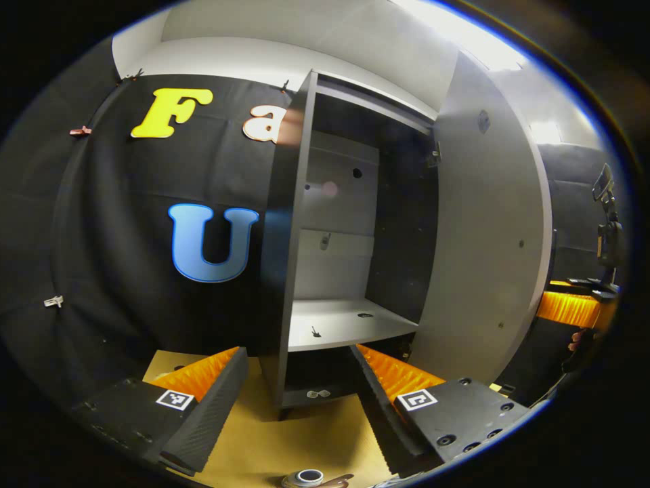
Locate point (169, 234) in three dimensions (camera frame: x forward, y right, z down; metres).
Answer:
(0.600, -0.525, -0.041)

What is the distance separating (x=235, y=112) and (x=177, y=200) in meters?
0.482

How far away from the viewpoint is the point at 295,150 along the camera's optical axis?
0.355 metres

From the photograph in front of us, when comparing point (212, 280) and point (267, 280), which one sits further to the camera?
point (212, 280)

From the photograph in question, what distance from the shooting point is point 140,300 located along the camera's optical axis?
53.6 centimetres

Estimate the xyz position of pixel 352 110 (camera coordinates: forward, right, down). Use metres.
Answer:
(0.435, 0.080, -0.369)

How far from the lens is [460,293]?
40.3 centimetres

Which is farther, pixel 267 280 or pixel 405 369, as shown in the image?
pixel 267 280

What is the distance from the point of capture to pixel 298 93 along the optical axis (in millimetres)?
412

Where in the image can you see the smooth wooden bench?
(299, 434)

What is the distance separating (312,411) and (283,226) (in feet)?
1.981

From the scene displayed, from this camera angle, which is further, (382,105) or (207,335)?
(207,335)

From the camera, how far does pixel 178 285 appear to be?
2.031ft

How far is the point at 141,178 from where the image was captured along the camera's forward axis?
52.3 centimetres

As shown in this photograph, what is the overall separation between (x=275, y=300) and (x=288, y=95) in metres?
1.040

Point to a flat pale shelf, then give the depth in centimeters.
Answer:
[340, 324], 49.6 centimeters

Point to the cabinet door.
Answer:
[489,237]

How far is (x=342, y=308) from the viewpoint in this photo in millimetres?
613

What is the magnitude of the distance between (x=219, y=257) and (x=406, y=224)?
24.90 inches

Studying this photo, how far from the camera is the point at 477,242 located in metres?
0.379

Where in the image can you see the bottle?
[309, 476]
